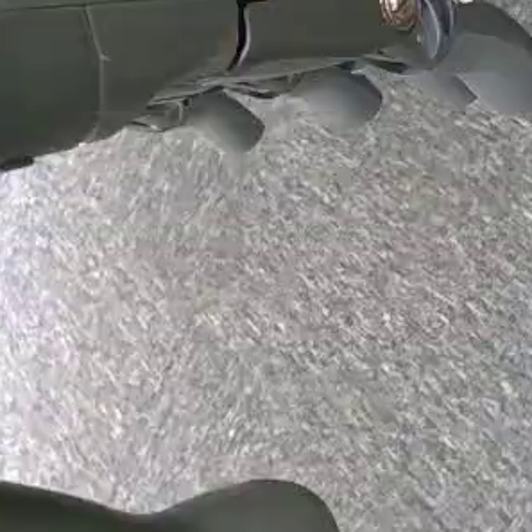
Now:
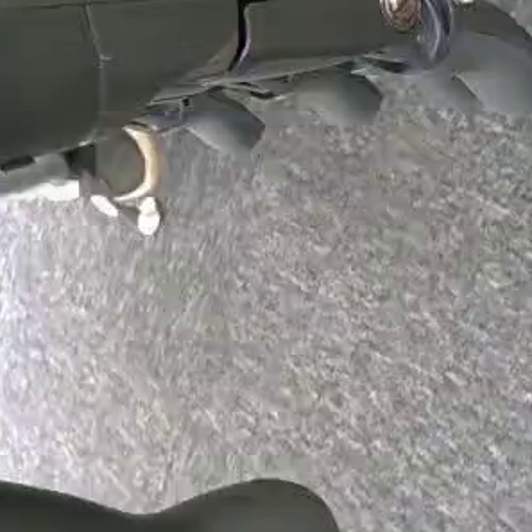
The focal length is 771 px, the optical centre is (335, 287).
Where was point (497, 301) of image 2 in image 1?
[530, 234]
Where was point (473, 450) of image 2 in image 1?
[484, 384]
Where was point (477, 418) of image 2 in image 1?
[493, 352]
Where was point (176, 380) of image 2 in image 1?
[182, 281]
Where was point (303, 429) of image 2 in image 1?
[309, 344]
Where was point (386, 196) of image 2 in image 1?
[425, 111]
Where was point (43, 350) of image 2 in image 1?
[48, 237]
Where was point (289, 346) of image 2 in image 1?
[304, 258]
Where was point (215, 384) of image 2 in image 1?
[223, 289]
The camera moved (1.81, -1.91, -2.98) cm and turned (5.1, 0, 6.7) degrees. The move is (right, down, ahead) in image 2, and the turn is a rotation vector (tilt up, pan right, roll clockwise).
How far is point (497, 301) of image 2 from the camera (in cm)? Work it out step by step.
Match in image 1: (530, 234)
Lens distortion: small
With the camera's turn undone = (530, 234) rotated by (-5.1, 0, -6.7) degrees = (526, 280)
Shift in x = 526 - 497 = 29 px
Pixels from centre = 526 - 335 = 191 px
Depth = (focal length · move right - pixels from centre · move ahead) / shift = (771 · 1.81 - 191 · (-2.98)) / 29 = (1395.51 - (-569.18)) / 29 = 1964.69 / 29 = 67.7 cm
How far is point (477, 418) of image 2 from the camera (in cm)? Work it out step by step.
Match in image 1: (493, 352)
Lens distortion: small
With the camera's turn undone = (493, 352) rotated by (-5.1, 0, -6.7) degrees = (505, 402)
Shift in x = 505 - 477 = 28 px
Pixels from centre = 505 - 335 = 170 px
Depth = (focal length · move right - pixels from centre · move ahead) / shift = (771 · 1.81 - 170 · (-2.98)) / 28 = (1395.51 - (-506.6)) / 28 = 1902.11 / 28 = 67.9 cm
